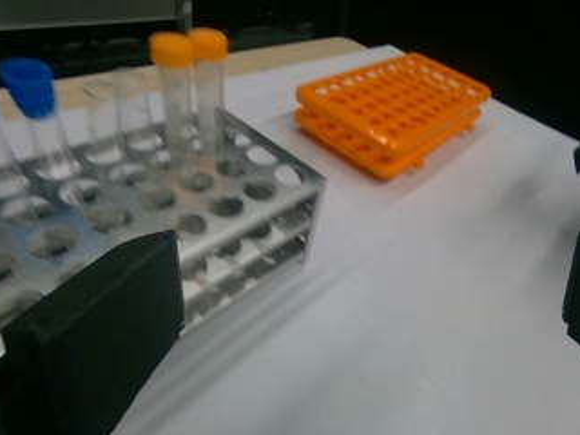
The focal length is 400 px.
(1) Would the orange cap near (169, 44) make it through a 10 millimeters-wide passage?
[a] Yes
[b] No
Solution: [b] No
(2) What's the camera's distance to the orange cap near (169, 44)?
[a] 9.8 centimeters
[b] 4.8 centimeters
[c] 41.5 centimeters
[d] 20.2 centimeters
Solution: [d] 20.2 centimeters
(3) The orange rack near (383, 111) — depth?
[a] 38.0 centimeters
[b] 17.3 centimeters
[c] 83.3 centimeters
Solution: [a] 38.0 centimeters
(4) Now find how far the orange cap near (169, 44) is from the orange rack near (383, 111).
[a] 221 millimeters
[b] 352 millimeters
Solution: [a] 221 millimeters
